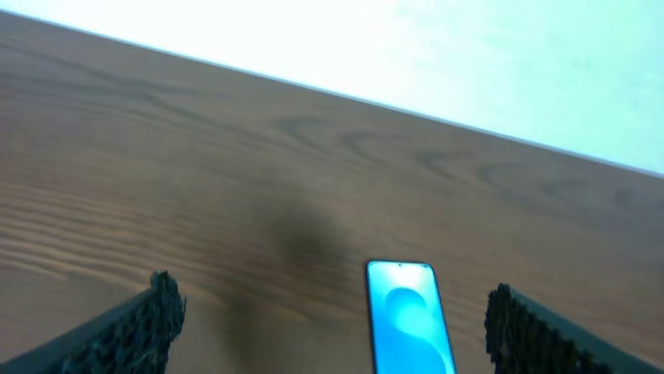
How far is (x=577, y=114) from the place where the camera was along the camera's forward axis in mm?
520

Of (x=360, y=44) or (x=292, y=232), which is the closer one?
(x=292, y=232)

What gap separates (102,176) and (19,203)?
2.71 inches

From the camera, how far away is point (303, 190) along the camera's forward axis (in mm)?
395

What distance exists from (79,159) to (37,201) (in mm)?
58

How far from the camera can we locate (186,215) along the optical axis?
13.43 inches

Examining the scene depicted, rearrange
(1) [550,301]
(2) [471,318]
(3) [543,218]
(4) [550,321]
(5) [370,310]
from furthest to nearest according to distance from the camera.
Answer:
1. (3) [543,218]
2. (1) [550,301]
3. (2) [471,318]
4. (5) [370,310]
5. (4) [550,321]

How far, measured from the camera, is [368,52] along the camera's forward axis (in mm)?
474

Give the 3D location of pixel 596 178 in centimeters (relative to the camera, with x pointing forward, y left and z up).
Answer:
(54.8, -42.9, 1.6)

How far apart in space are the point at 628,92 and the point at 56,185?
732 millimetres

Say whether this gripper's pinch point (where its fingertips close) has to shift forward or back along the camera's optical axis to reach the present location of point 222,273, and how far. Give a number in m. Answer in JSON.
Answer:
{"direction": "forward", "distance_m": 0.218}

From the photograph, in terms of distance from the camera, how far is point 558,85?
19.14 inches

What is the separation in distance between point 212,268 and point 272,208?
9.0 centimetres

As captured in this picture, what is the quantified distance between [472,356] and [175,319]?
30.7 centimetres

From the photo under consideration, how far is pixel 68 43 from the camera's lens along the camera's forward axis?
0.461 meters

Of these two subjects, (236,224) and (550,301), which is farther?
(550,301)

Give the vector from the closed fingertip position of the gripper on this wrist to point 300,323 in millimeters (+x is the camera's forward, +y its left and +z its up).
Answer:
(206, 30, -88)

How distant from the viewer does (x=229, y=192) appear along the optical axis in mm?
370

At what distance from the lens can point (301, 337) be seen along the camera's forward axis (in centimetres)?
29.5

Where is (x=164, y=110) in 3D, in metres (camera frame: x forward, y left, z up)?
(0.424, 0.215, 0.097)

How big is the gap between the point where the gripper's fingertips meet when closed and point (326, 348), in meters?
0.225

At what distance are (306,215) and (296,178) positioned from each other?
0.176 feet

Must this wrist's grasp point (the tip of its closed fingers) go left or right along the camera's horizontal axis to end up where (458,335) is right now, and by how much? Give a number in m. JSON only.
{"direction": "right", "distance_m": 0.122}

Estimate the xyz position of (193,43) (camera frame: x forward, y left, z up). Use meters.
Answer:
(0.487, 0.205, 0.210)

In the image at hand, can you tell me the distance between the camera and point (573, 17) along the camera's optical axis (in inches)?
16.33

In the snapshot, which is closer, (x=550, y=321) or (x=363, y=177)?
(x=550, y=321)

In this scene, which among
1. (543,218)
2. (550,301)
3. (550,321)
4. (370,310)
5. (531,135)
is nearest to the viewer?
(550,321)
